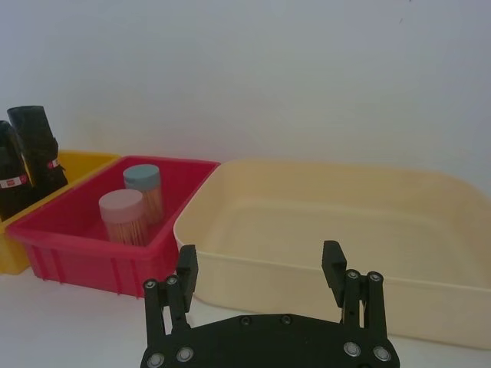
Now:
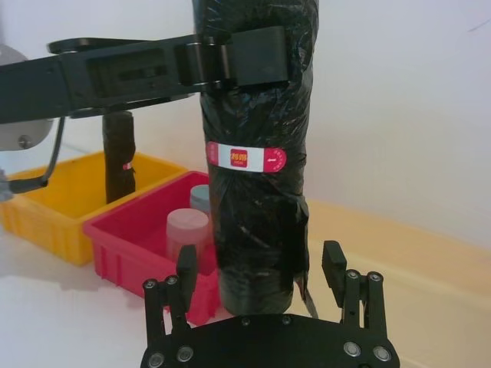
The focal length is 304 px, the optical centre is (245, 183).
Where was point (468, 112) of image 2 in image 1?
[372, 45]
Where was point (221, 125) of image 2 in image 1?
moved
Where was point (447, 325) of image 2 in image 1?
[387, 242]
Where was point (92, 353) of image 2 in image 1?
[42, 352]
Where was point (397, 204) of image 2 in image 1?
[329, 146]
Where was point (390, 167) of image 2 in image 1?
[315, 112]
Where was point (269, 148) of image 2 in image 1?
moved
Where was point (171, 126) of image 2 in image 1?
[94, 115]
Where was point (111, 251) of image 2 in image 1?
[43, 247]
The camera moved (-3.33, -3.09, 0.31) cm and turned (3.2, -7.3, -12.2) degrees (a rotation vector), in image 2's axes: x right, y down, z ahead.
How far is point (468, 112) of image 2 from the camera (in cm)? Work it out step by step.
In image 1: (372, 45)
Lens distortion: small
Corrected for the turn = (372, 45) rotated by (-3.2, 7.3, 12.2) degrees = (443, 91)
Disparity in x = 443 − 468 = -25 px
Pixels from centre = 443 − 245 = 198 px
Depth = (focal length × move right − pixels from centre × move ahead) ÷ disparity = (304 × (-3.33) − 198 × 0.31) ÷ (-25) = (-1012.32 − 61.38) ÷ (-25) = -1073.7 ÷ (-25) = 42.9 cm
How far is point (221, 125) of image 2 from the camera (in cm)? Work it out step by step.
In image 1: it moved, so can't triangulate
Depth by eye ≈ 12.4 cm
